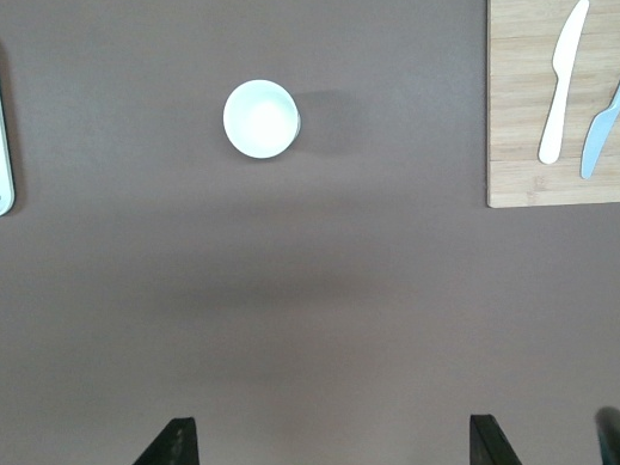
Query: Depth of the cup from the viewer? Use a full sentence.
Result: In camera coordinates, the cup has a depth of 19.0 inches.
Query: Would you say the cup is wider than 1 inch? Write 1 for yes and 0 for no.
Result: 1
